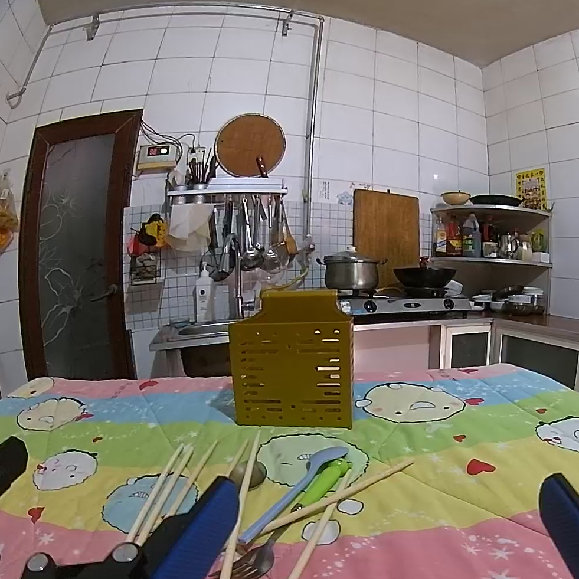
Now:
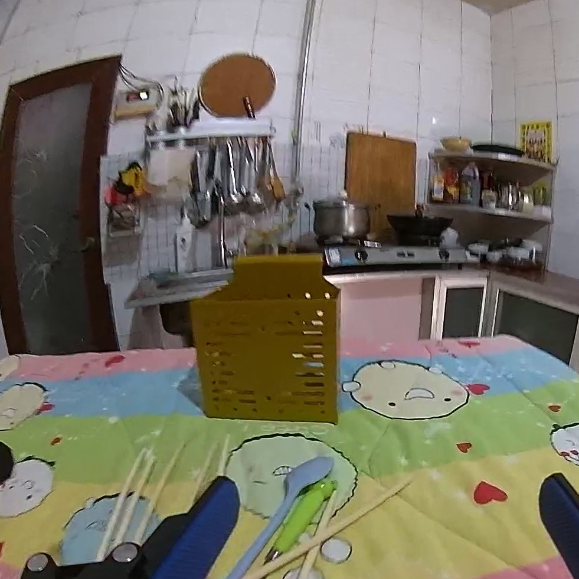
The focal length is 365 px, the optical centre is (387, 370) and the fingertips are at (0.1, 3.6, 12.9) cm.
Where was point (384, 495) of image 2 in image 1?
[391, 470]
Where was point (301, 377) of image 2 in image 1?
[321, 387]
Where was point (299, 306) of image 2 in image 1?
[320, 327]
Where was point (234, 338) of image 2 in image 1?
[264, 355]
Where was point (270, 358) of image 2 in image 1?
[295, 373]
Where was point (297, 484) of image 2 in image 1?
[318, 461]
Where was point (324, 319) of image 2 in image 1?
[341, 337]
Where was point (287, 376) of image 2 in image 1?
[309, 387]
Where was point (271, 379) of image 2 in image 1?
[296, 390]
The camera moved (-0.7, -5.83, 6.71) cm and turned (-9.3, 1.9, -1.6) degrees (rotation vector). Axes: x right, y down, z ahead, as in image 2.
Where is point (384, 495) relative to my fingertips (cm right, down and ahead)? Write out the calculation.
Match in image 1: (391, 470)
Lens distortion: small
Without the rotation = (391, 470) rotated by (9.3, -1.9, 1.6) degrees = (377, 408)
Shift in y = 408 - 495 = -87 px
Pixels from centre = 408 - 370 = 38 px
Depth = (focal length * move down - pixels from centre * move ahead) / shift = (365 * (-5.83) - 38 * 6.71) / (-87) = (-2127.95 - 254.98) / (-87) = -2382.93 / (-87) = 27.4 cm
Right of the camera: about -0.2 cm
Down from the camera: about 9.8 cm
Offset = (right, down, depth) - fingertips = (-0.2, 9.8, 27.4) - (0.1, 3.6, 12.9) = (-0.3, 6.2, 14.5) cm
If I closed now, would that point be between the fingertips? no
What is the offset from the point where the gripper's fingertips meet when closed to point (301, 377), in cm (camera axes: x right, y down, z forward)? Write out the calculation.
Match in image 1: (321, 387)
Lens distortion: small
Without the rotation = (321, 387) rotated by (9.3, -1.9, 1.6) degrees = (308, 325)
Shift in y = 325 - 377 = -52 px
Pixels from centre = 325 - 370 = -45 px
Depth = (focal length * move down - pixels from centre * move ahead) / shift = (365 * (-5.83) - (-45) * 6.71) / (-52) = (-2127.95 - (-301.95)) / (-52) = -1826 / (-52) = 35.1 cm
Right of the camera: about -8.5 cm
Down from the camera: about 0.7 cm
Offset = (right, down, depth) - fingertips = (-8.5, 0.7, 35.1) - (0.1, 3.6, 12.9) = (-8.6, -2.9, 22.2) cm
If I closed now, would that point be between the fingertips? no
